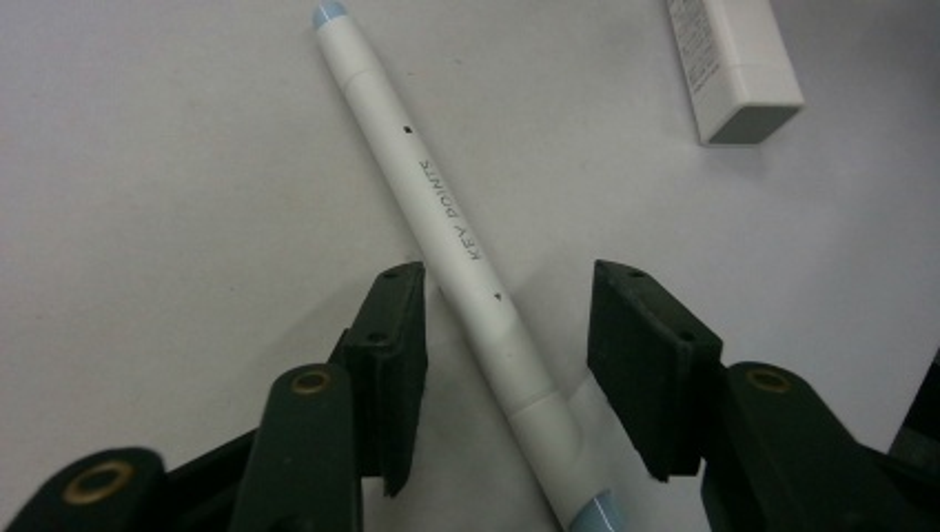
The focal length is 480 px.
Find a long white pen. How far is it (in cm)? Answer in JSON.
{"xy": [546, 428], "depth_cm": 9.8}
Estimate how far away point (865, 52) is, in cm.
16.0
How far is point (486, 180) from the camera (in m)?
0.130
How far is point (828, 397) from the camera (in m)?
0.116
